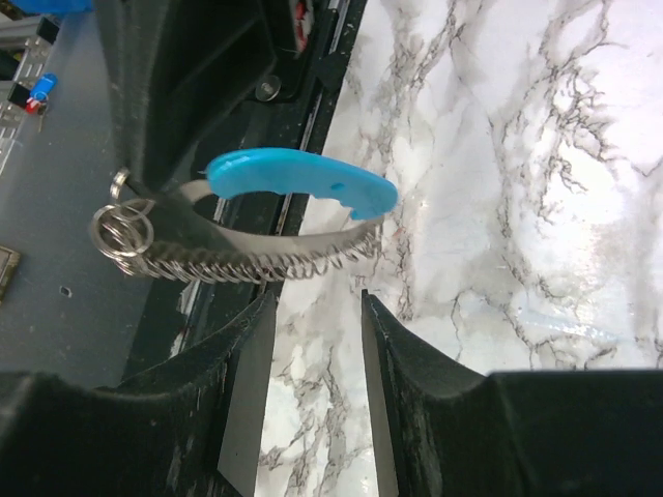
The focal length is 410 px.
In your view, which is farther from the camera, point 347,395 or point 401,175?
point 401,175

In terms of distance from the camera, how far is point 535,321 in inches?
10.73

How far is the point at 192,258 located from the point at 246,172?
5.6cm

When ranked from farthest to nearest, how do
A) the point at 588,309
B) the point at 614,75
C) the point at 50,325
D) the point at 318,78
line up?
the point at 50,325 > the point at 318,78 > the point at 614,75 > the point at 588,309

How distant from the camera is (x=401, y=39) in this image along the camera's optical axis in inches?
14.80

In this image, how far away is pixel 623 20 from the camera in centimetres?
29.9

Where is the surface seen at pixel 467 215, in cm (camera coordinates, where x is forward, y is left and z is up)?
(30.9, -10.1, 2.7)

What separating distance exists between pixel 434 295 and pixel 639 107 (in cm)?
19.3

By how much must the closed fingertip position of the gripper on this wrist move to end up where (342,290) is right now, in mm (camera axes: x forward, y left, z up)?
(187, -13, -13)

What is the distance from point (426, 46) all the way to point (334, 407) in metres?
0.320

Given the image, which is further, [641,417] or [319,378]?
[319,378]

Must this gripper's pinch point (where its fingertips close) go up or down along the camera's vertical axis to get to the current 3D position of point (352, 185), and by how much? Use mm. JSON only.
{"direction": "up", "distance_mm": 47}

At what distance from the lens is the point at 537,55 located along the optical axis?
1.047ft

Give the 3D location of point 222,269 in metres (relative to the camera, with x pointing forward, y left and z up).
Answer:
(0.194, 0.053, -0.009)

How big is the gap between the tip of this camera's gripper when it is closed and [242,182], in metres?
0.054

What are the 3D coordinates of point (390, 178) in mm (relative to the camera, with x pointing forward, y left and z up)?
(343, -47, 61)

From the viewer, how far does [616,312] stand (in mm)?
255

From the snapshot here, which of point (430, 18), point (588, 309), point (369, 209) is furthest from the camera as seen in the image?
point (430, 18)

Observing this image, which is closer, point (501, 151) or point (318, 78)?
point (501, 151)

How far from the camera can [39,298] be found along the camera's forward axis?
49.1 centimetres

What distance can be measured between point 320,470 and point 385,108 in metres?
0.305

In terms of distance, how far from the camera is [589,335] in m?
0.258

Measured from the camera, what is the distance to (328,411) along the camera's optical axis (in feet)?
1.030

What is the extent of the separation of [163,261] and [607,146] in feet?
0.973

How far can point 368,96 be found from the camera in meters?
0.374

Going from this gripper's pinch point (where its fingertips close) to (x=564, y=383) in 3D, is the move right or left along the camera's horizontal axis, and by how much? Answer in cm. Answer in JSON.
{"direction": "right", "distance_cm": 2.5}

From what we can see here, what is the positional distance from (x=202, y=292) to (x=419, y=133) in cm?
24.8
